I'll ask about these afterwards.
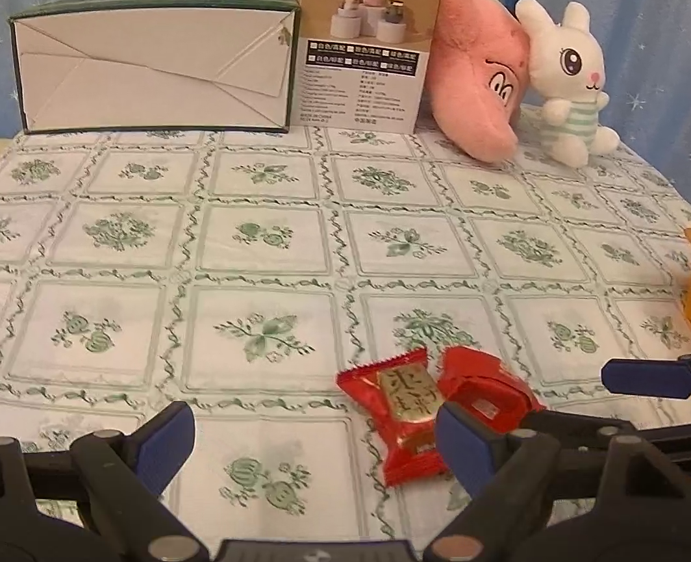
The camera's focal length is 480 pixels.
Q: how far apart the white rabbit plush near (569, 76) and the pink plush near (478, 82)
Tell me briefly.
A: ~0.10 meters
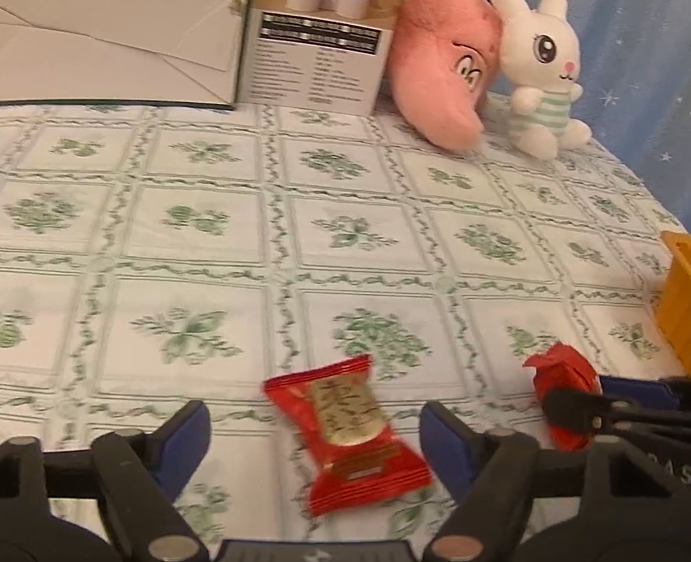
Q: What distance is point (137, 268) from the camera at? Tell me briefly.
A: Approximately 0.25 meters.
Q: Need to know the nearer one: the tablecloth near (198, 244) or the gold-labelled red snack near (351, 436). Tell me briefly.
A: The gold-labelled red snack sits closer.
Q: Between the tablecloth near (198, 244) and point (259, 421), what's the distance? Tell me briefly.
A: I'd say 0.12 meters.
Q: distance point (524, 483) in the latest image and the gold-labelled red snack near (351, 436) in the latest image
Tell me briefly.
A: Best guess: 0.10 meters.
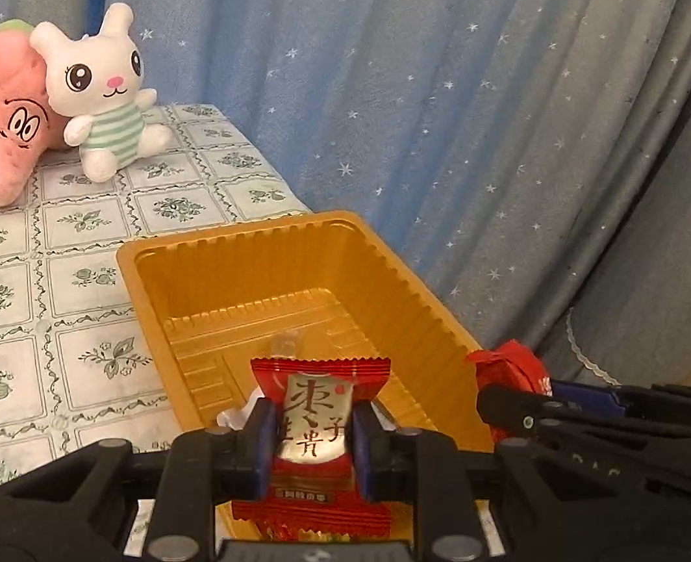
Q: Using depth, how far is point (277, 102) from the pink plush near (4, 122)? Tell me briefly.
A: That's roughly 0.49 meters.
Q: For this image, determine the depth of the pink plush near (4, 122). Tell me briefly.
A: Roughly 0.40 meters from the viewpoint.
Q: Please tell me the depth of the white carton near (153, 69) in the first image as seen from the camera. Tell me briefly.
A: Close to 0.38 meters.
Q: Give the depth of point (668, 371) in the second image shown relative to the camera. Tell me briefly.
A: That's 0.29 meters.
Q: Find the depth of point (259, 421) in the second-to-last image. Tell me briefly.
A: Close to 0.20 meters.
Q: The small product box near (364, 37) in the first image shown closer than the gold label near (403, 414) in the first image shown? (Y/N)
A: N.
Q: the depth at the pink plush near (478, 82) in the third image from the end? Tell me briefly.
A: It's about 0.45 meters away.
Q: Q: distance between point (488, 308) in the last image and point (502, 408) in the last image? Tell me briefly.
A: My estimate is 1.08 meters.
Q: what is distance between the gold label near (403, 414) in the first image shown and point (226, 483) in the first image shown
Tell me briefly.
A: Looks like 0.08 meters.
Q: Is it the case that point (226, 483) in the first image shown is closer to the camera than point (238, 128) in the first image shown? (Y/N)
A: Y.
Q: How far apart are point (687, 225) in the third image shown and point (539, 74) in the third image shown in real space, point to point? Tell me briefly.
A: Just about 0.46 meters.
